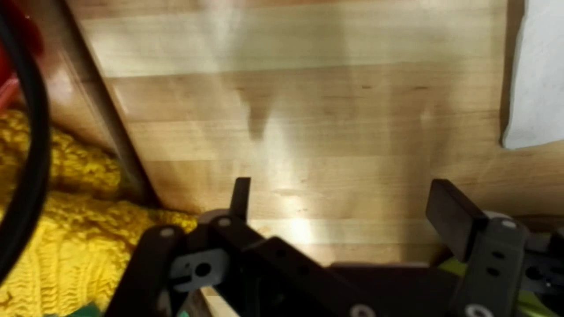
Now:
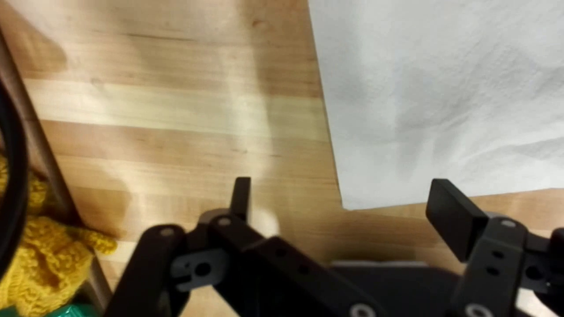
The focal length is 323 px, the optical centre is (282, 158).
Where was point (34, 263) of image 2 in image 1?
[126, 257]
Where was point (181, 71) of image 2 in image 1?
out of view
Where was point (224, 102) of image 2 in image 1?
[360, 16]
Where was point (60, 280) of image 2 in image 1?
hidden
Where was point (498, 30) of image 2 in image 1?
out of view
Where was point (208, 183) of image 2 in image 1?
[322, 136]
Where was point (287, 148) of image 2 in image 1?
[440, 74]
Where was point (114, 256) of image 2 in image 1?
hidden
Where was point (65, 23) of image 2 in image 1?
out of view
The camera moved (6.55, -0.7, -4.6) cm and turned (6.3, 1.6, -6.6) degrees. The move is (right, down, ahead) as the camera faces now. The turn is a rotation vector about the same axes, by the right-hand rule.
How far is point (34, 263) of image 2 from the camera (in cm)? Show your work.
Match in image 1: (126, 257)
Lens distortion: small
With the camera's turn undone = (126, 257) rotated by (-6.3, -1.6, 6.6) degrees = (95, 279)
Disparity in x = 95 - 34 = 61 px
Pixels from centre = 95 - 282 = -187 px
Depth = (focal length × move right - pixels from centre × move ahead) / disparity = (323 × 6.55 - (-187) × (-4.6)) / 61 = (2115.65 - 860.2) / 61 = 1255.45 / 61 = 20.6 cm
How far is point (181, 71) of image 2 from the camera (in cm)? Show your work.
Match in image 1: out of view, so can't triangulate
Depth ≈ 17.3 cm
